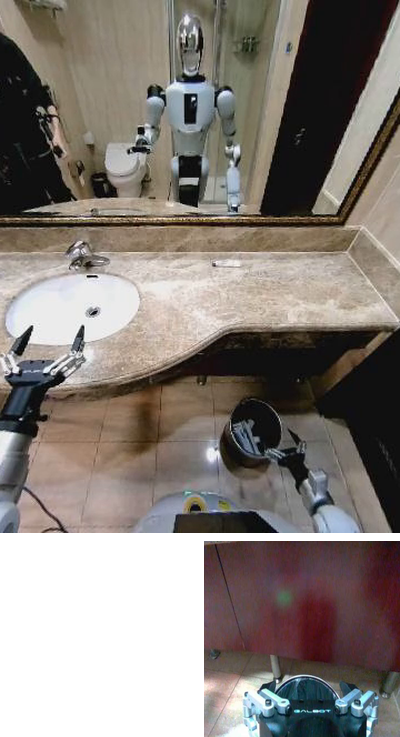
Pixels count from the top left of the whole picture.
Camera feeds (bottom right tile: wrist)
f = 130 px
### the spot at <334, 674> further from lens than the spot at <343, 616>
Answer yes or no.
Yes

### the spot at <397, 691> further from lens than the spot at <275, 552>
Answer yes or no.
Yes

### For this image, determine the depth of the spot at <370, 658>. In cm, please. Digits only.
55.7

### Looking at this photo, what's the depth of the spot at <268, 633>? In cm, please. Digits only.
58.8

### Give me the range from the camera to the spot at <221, 599>. In cm, please. Digits only.
55.0

### what is distance between the spot at <334, 674> and the spot at <275, 552>
In cm, please. Digits only.
60.3

### How far does the spot at <397, 691> sit from the spot at <343, 616>? In cm, please. Digits only.
46.5

